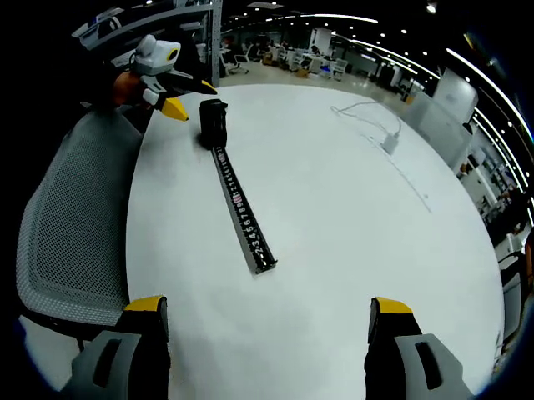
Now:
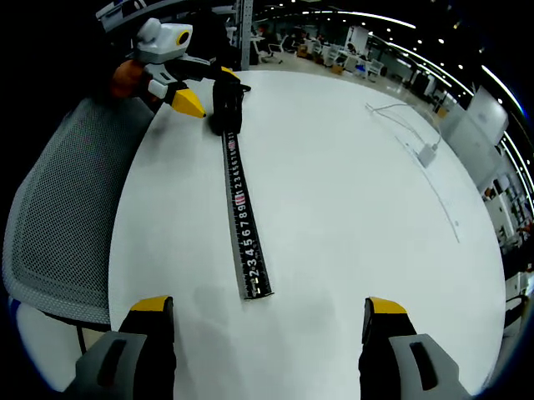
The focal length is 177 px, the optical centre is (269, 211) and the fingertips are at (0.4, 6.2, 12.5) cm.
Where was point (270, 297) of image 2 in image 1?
[274, 269]
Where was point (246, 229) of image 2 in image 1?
[247, 219]
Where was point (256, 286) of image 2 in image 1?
[263, 259]
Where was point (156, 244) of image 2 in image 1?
[170, 245]
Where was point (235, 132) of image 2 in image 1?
[222, 146]
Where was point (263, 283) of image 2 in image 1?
[268, 257]
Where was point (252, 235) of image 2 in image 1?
[252, 223]
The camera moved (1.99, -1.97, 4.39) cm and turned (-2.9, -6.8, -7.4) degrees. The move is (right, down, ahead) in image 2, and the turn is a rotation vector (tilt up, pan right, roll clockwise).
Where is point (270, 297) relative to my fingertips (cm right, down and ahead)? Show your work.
In image 1: (274, 269)
Lens distortion: too large to triangulate
Depth by eye ≈ 14.8 cm
Right of the camera ≈ 0.1 cm
Down from the camera ≈ 7.9 cm
Offset = (right, down, depth) - fingertips = (0.1, 7.9, 14.8) - (0.4, 6.2, 12.5) = (-0.3, 1.7, 2.3) cm
If I closed now, would that point be between the fingertips? no
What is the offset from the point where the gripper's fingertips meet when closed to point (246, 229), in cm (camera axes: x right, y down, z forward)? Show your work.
In image 1: (247, 219)
Lens distortion: small
With the camera's turn undone = (247, 219) rotated by (2.9, 6.8, 7.4) degrees = (268, 208)
Disparity in x = 268 - 246 = 22 px
Pixels from centre = 268 - 269 = -1 px
Depth = (focal length × move right - pixels from centre × move ahead) / disparity = (177 × 1.99 - (-1) × 4.39) / 22 = (352.23 - (-4.39)) / 22 = 356.62 / 22 = 16.2 cm
Right of the camera = (x - centre x) × depth / focal length = (246 - 269) × 16.2 / 177 = -2.1 cm
Down from the camera = (y - centre y) × depth / focal length = (229 - 211) × 16.2 / 177 = 1.6 cm
Offset = (right, down, depth) - fingertips = (-2.1, 1.6, 16.2) - (0.4, 6.2, 12.5) = (-2.5, -4.6, 3.7) cm
If I closed now, would that point be between the fingertips? no
